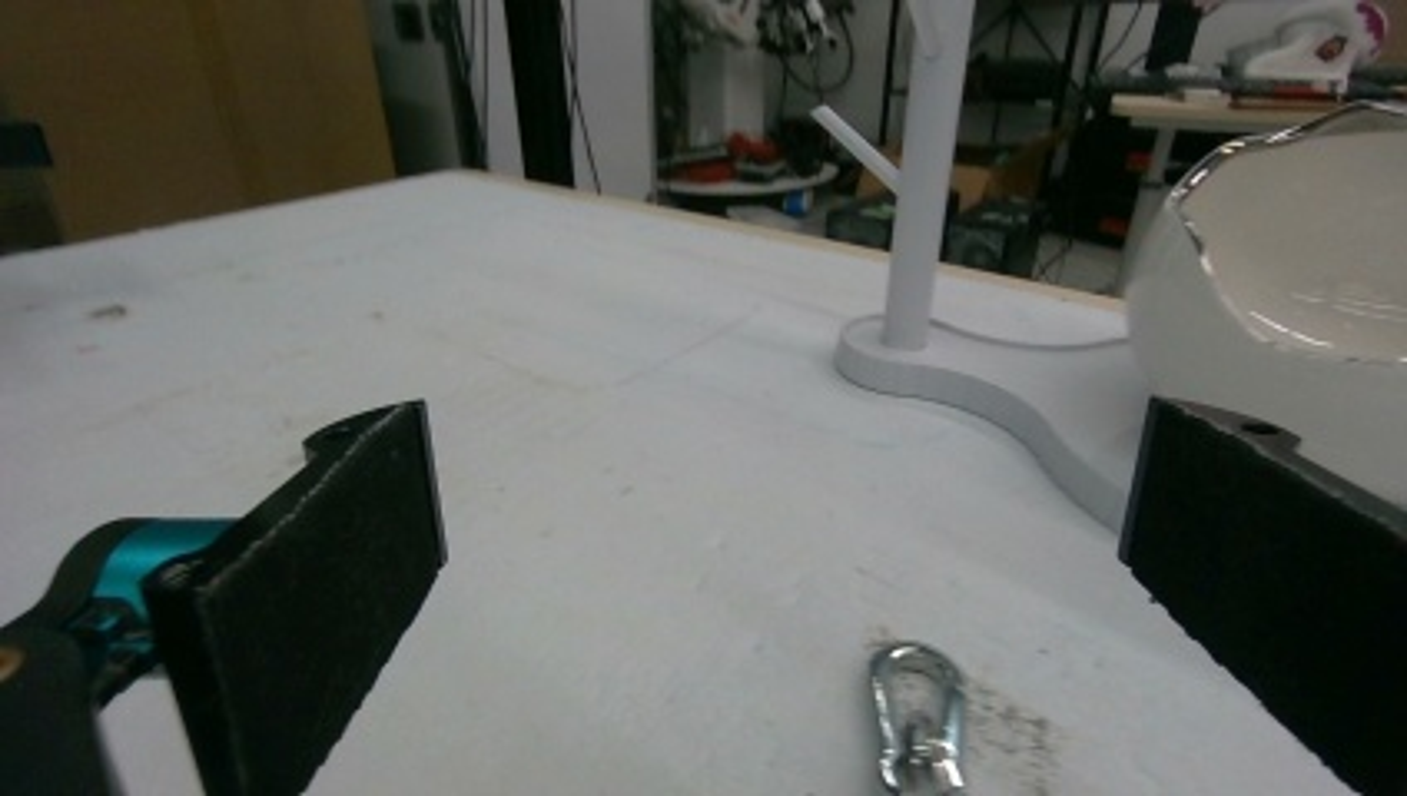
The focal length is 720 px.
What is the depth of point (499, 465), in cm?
26.7
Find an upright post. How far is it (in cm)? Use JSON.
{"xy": [927, 170], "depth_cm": 28.8}
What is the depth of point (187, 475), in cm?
26.3
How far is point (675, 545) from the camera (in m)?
0.228
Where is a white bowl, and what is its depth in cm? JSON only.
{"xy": [1295, 270], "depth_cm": 25.5}
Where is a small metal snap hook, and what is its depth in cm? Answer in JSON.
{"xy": [920, 711], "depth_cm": 17.3}
